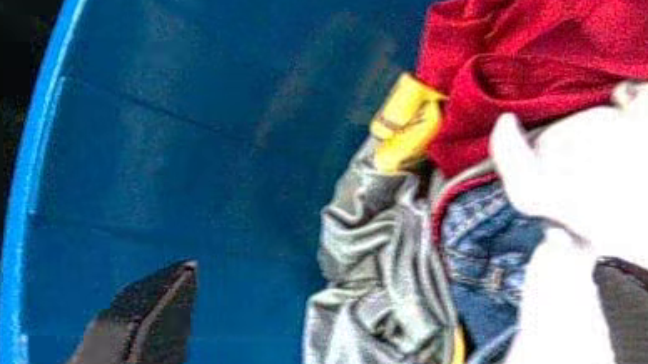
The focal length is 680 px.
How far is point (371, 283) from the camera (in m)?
0.300
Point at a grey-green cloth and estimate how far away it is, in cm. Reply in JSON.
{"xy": [378, 348], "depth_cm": 28.0}
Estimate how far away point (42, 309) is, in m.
0.224
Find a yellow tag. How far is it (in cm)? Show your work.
Location: (408, 122)
Edge pixels: (378, 169), (427, 88)
Apparent size = sqrt((427 - 378)^2 + (169 - 88)^2) = 95 px
True size: about 4.1 cm
Depth = focal length * true size / apparent size = 680 * 4.1 / 95 = 29.3 cm
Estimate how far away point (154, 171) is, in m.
0.268
